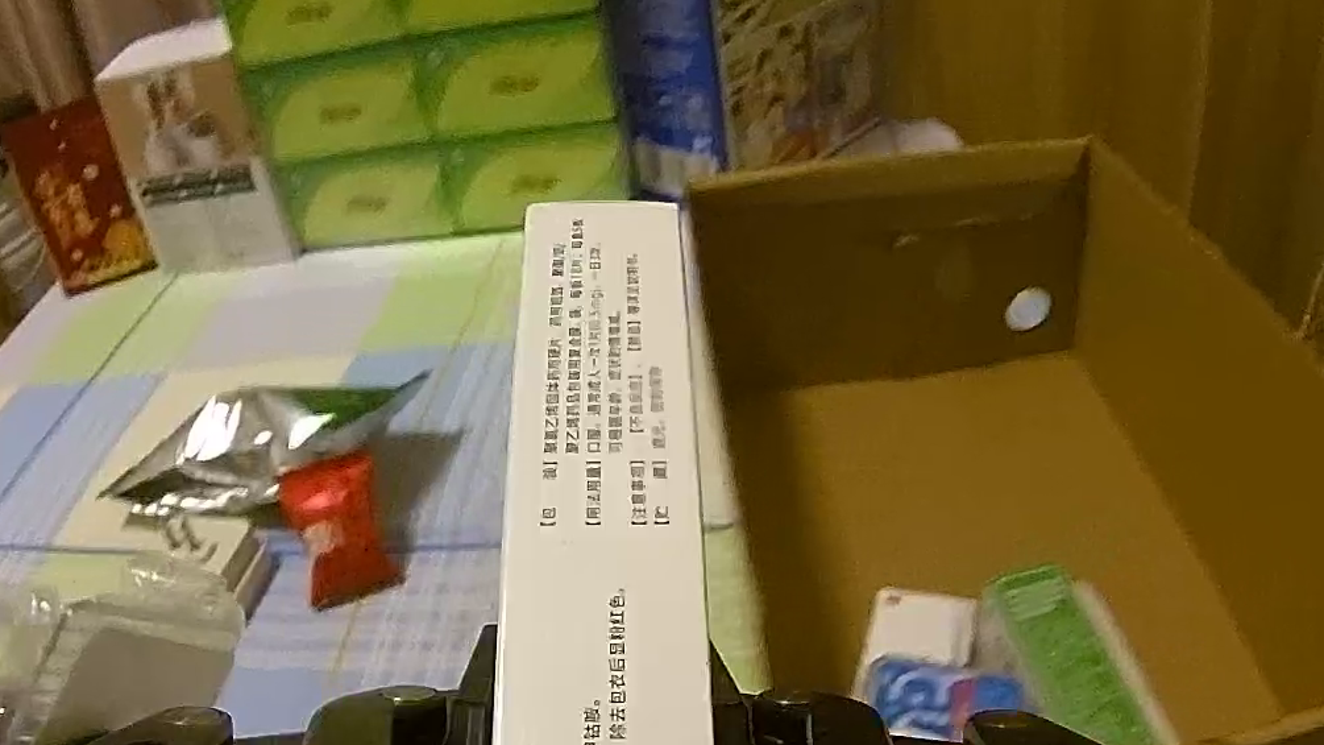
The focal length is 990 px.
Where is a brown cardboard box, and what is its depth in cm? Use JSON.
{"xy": [1156, 441], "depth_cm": 42.2}
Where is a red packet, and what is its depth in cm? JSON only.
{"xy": [328, 501], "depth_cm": 45.4}
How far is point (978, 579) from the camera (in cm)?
40.7
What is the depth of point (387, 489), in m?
0.523
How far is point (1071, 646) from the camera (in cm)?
30.0
